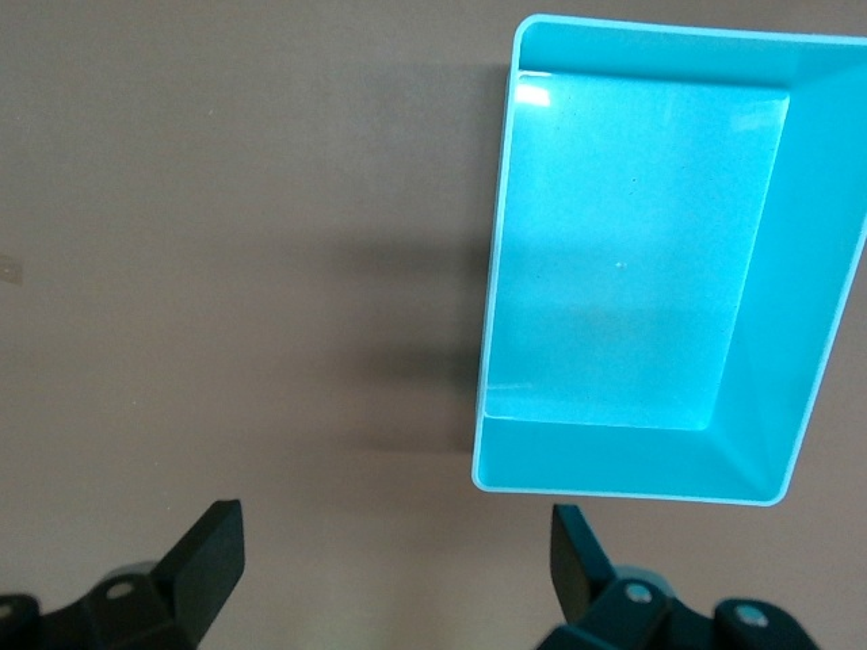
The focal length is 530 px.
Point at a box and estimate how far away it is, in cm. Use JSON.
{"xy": [814, 298], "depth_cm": 37.2}
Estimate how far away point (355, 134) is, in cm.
41.2
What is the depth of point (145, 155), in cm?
41.6
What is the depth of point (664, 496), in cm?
39.5
